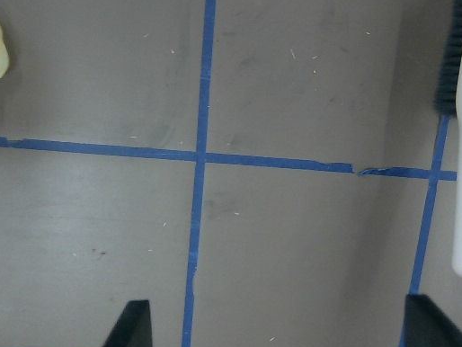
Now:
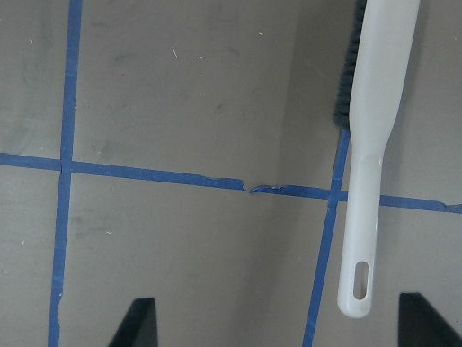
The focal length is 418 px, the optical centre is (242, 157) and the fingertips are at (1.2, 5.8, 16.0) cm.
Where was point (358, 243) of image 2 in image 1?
out of view
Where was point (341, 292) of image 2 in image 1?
[456, 257]
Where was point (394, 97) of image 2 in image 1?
out of view
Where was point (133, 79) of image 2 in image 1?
[257, 79]
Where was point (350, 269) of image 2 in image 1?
out of view
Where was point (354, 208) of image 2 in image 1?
out of view
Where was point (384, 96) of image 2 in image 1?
out of view
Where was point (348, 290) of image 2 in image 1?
out of view
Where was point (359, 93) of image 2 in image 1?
out of view
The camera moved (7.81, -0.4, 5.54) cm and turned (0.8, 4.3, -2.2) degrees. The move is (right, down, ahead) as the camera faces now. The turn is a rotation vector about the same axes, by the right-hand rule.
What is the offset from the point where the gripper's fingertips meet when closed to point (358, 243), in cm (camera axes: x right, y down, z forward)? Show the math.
In image 1: out of view, so can't triangulate
Estimated depth ~ 30.7 cm
Right of the camera = (x - centre x) * depth / focal length = (358 - 242) * 30.7 / 418 = 8.5 cm
Down from the camera = (y - centre y) * depth / focal length = (243 - 157) * 30.7 / 418 = 6.3 cm
From the fingertips = (right, down, depth) - fingertips = (8.5, 6.3, 30.7) - (1.2, 5.8, 16.0) = (7.3, 0.5, 14.7) cm
Between the fingers? no
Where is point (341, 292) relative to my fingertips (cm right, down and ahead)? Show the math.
In image 1: (456, 257)
Lens distortion: small
Corrected for the turn = (456, 257) rotated by (-0.8, -4.3, 2.2) degrees = (415, 267)
Shift in x = 415 - 341 = 74 px
Pixels from centre = 415 - 242 = 173 px
Depth = (focal length * move right - pixels from centre * move ahead) / shift = (418 * 7.81 - 173 * 5.54) / 74 = (3264.58 - 958.42) / 74 = 2306.16 / 74 = 31.2 cm
Right of the camera = (x - centre x) * depth / focal length = (341 - 242) * 31.2 / 418 = 7.4 cm
Down from the camera = (y - centre y) * depth / focal length = (292 - 157) * 31.2 / 418 = 10.1 cm
From the fingertips = (right, down, depth) - fingertips = (7.4, 10.1, 31.2) - (1.2, 5.8, 16.0) = (6.2, 4.3, 15.2) cm
Between the fingers? no
